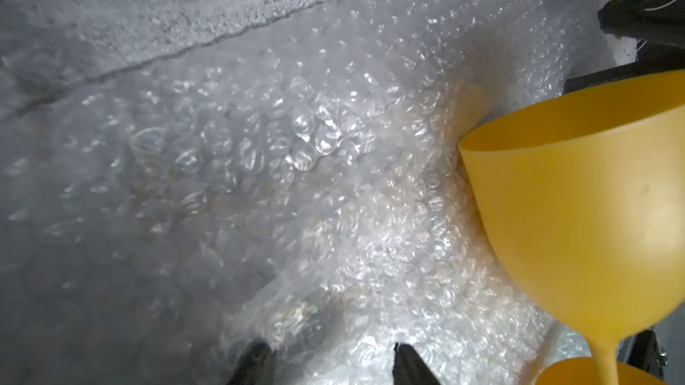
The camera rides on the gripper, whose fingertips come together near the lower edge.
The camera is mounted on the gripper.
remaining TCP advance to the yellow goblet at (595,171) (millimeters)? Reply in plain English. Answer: To be level with the yellow goblet at (595,171), the gripper must still advance 29 mm.
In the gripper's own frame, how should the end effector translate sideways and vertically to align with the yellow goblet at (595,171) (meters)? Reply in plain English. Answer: The alignment correction needed for the yellow goblet at (595,171) in the end effector's frame is 0.089 m to the right and 0.054 m up.
